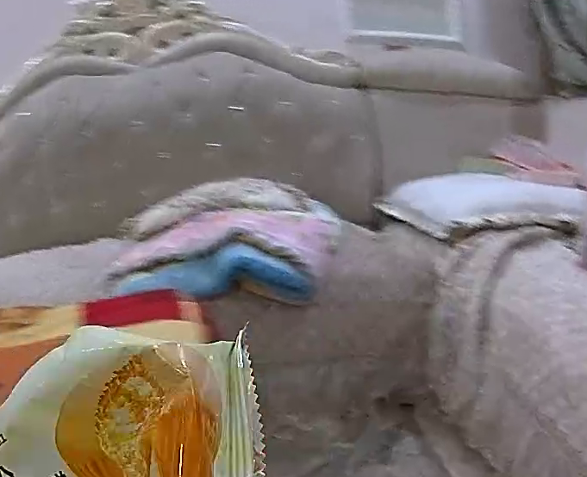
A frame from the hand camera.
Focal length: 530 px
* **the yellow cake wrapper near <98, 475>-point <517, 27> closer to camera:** yellow cake wrapper near <98, 475>
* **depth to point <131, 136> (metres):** 1.63
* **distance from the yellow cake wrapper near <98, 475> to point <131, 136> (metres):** 1.64
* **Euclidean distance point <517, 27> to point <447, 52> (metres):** 0.39
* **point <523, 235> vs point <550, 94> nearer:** point <523, 235>
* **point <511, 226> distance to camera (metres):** 1.34
